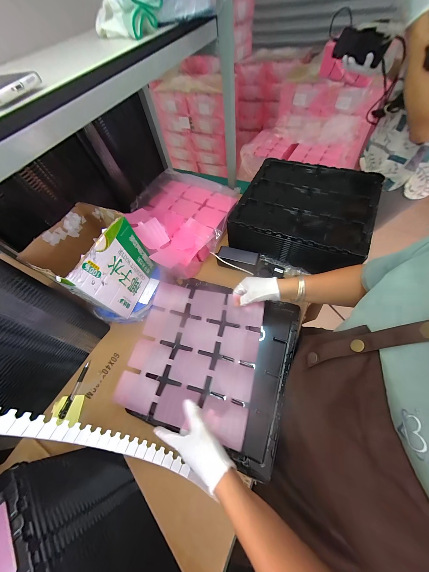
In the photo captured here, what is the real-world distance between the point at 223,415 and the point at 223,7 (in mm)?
883

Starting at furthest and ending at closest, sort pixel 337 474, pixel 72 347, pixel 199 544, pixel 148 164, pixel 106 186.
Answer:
pixel 148 164 → pixel 106 186 → pixel 72 347 → pixel 199 544 → pixel 337 474

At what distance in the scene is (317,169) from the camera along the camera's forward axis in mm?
658

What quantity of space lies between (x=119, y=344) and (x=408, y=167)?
108.6 cm

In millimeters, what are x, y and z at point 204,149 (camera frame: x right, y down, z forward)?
(-96, -1320, 1902)

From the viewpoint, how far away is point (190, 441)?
1.113 feet

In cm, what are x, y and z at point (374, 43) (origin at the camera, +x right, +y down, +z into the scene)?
(51.0, -77.3, 62.7)

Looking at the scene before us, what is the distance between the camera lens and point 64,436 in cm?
33.3

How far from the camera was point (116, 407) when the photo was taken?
444 mm

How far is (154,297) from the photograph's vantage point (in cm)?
55.7

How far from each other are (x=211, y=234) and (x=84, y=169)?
432mm

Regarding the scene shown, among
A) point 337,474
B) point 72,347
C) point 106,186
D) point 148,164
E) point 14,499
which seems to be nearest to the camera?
point 337,474

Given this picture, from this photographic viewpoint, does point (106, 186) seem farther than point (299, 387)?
Yes

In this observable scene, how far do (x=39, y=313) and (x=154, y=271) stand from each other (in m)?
0.28

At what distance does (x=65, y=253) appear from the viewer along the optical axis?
464 millimetres

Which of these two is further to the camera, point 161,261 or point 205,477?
point 161,261

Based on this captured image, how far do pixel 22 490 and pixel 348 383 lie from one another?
432mm

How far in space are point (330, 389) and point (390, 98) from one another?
0.86 metres

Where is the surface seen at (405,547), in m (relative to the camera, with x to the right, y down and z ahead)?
(0.155, 0.212, 0.160)

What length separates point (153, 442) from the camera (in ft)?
1.37

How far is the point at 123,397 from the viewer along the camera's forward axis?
44.6 cm

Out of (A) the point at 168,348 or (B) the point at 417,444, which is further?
(A) the point at 168,348

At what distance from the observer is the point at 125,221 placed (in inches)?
17.70
